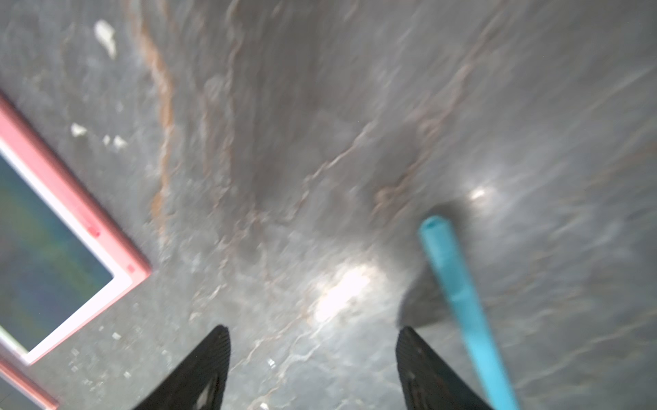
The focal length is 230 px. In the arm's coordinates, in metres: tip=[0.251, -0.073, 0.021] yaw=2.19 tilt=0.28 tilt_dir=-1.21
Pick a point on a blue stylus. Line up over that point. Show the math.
Blue stylus: at (436, 234)
Where the gripper would land: (329, 308)
Offset right in the image ~ 0.037 m
Offset up in the image ~ 0.045 m
Image right, in the arm's axes = (cos(yaw), sin(yaw)) = (cos(2.19), sin(2.19)) = (-0.580, 0.814)
Image up, in the arm's axes = (-sin(yaw), cos(yaw)) = (-0.814, -0.580)
Move = offset right * image right + offset up * image up = 0.037 * (-0.580, 0.814) + 0.045 * (-0.814, -0.580) = (-0.058, 0.004) m
Target = tip + move = (0.251, -0.073) + (-0.058, 0.004) = (0.193, -0.069) m
Distance to move = sqrt((-0.058)**2 + 0.004**2) = 0.058 m
Lined up before moving (within 0.02 m)? 0.058 >= 0.02, so no
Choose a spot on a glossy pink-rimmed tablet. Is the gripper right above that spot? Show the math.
Glossy pink-rimmed tablet: at (99, 240)
Where the gripper would land: (329, 308)
Offset right in the image ~ -0.132 m
Offset up in the image ~ 0.015 m
Image right, in the arm's axes = (cos(yaw), sin(yaw)) = (cos(2.19), sin(2.19)) = (-0.580, 0.814)
Image up, in the arm's axes = (-sin(yaw), cos(yaw)) = (-0.814, -0.580)
Move = offset right * image right + offset up * image up = -0.132 * (-0.580, 0.814) + 0.015 * (-0.814, -0.580) = (0.064, -0.116) m
Target = tip + move = (0.251, -0.073) + (0.064, -0.116) = (0.315, -0.189) m
Distance to move = sqrt(0.064**2 + (-0.116)**2) = 0.132 m
Lined up (within 0.02 m)? 0.132 >= 0.02, so no
